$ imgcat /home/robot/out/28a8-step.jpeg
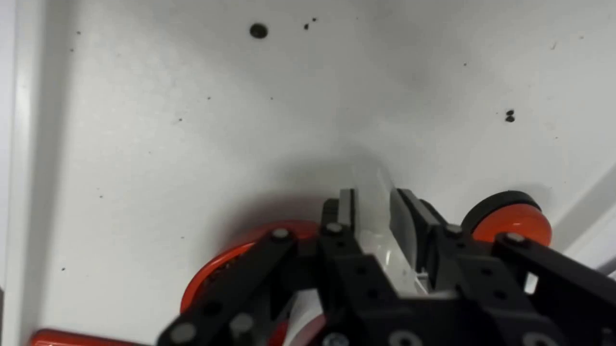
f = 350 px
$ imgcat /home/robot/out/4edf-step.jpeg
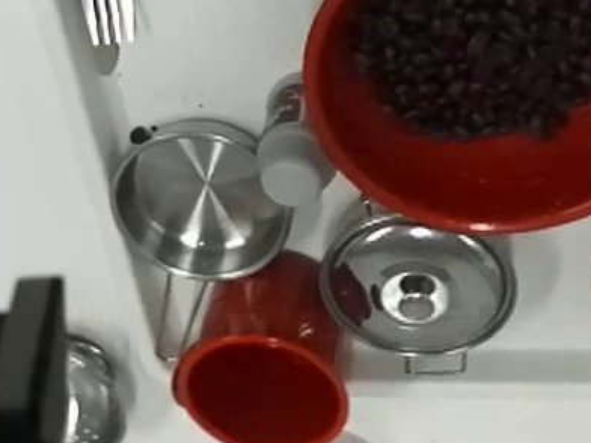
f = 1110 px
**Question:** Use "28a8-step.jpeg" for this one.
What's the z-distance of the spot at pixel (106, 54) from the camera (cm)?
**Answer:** Roughly 20.7 cm.

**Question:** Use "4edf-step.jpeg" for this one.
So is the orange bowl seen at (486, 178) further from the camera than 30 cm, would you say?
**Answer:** Yep.

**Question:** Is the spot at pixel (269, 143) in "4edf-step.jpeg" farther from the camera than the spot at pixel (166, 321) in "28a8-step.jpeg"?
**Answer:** Yep.

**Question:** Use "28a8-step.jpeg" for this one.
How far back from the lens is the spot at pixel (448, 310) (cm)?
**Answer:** Roughly 9.1 cm.

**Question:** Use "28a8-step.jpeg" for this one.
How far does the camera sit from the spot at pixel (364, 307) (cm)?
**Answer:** Roughly 8.3 cm.

